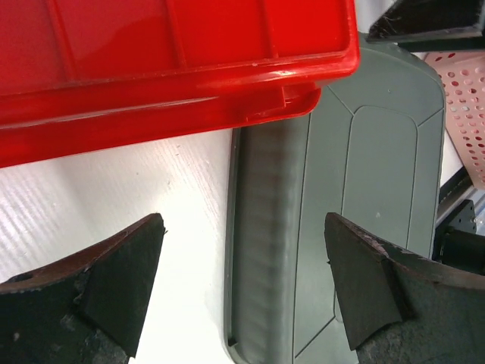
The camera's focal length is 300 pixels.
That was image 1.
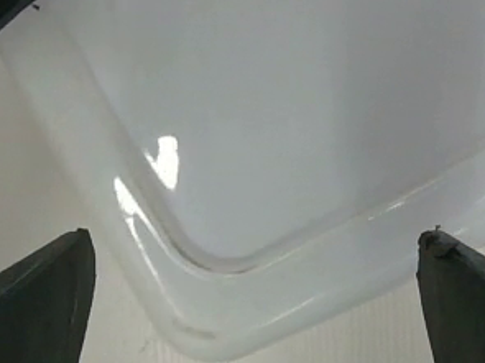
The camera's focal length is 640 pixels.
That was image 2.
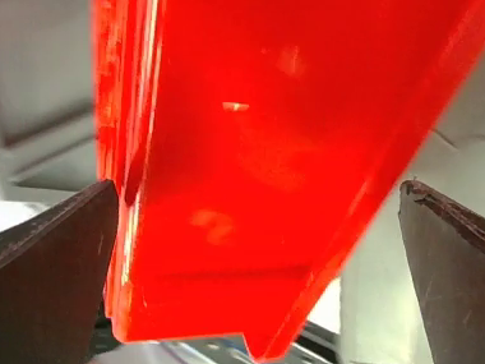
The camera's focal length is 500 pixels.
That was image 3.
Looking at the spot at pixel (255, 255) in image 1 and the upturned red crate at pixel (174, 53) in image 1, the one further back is the spot at pixel (255, 255) in image 1.
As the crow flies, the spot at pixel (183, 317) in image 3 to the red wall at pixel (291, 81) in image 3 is 10.8 centimeters.
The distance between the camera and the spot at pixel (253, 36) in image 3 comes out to 10.7 centimeters.
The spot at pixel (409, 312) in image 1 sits 7.2 centimeters from the camera.
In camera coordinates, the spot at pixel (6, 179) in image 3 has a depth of 41.5 centimeters.
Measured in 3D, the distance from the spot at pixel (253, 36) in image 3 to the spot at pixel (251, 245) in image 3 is 7.6 centimeters.
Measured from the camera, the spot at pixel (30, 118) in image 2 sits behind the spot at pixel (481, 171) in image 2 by 20.0 centimeters.
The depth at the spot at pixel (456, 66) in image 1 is 34.7 centimeters.
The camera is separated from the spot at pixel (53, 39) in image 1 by 10.6 centimeters.
